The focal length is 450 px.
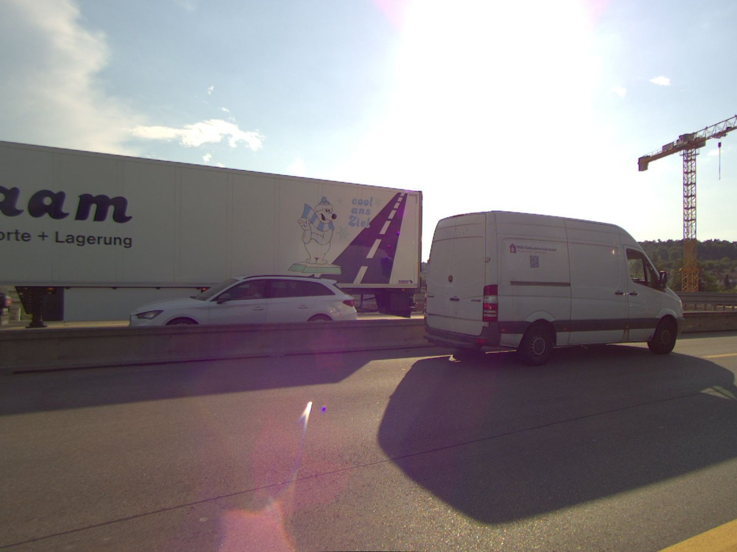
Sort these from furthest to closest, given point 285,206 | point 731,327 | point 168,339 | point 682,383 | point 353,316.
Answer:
point 731,327
point 285,206
point 353,316
point 168,339
point 682,383

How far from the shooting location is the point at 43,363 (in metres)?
6.61

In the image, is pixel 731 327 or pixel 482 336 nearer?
pixel 482 336

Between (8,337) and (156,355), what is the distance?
6.33 feet

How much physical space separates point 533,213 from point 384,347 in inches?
146

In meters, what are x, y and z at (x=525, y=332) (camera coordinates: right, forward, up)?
(2.76, 7.92, -0.96)

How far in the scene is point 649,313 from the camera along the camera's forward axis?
373 inches

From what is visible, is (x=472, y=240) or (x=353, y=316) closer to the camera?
(x=472, y=240)

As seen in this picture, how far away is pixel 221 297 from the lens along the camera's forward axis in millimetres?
9216

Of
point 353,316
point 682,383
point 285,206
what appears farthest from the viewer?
point 285,206

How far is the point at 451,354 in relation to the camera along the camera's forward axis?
835 cm

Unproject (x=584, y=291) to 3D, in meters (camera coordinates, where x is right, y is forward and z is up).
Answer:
(3.98, 8.31, -0.27)

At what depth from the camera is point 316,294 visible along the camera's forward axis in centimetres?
958

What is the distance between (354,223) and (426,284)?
5748 mm

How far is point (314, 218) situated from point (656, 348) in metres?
8.62

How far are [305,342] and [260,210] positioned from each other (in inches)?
183

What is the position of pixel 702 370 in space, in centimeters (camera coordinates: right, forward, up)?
(549, 739, -149)

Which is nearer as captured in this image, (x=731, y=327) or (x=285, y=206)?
(x=285, y=206)

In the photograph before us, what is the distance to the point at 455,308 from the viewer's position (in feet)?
23.4

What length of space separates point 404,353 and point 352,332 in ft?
3.72

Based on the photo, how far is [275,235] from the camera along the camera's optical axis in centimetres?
1194

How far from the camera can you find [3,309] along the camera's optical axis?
9668mm

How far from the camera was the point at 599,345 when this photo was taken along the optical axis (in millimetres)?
9984
